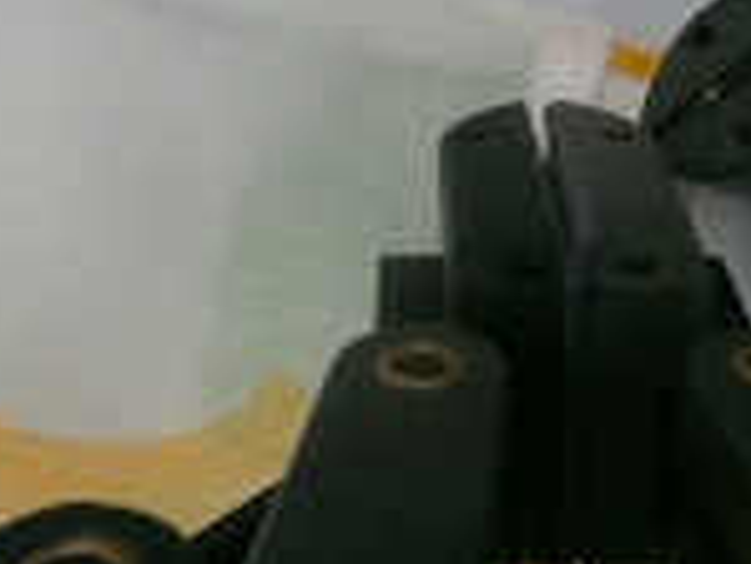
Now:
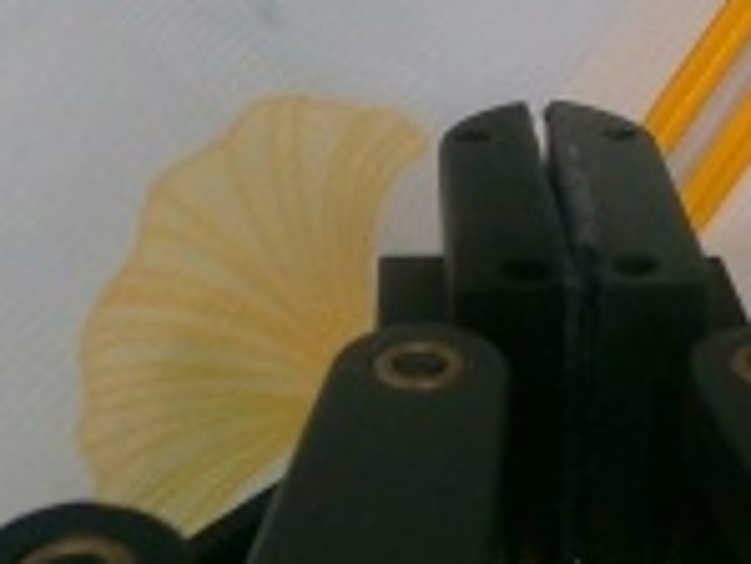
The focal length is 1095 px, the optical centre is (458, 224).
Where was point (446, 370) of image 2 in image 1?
on the gripper
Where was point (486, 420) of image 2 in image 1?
on the gripper
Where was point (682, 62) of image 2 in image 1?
moved
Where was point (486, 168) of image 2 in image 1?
on the gripper
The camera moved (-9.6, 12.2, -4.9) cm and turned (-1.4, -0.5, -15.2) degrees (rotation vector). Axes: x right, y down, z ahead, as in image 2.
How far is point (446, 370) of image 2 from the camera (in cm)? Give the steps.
Match in image 1: it moves with the camera, so can't triangulate
Depth by eye ≈ 7.3 cm
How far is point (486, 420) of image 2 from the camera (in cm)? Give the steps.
Match in image 1: it moves with the camera, so can't triangulate
Depth by eye ≈ 6.7 cm
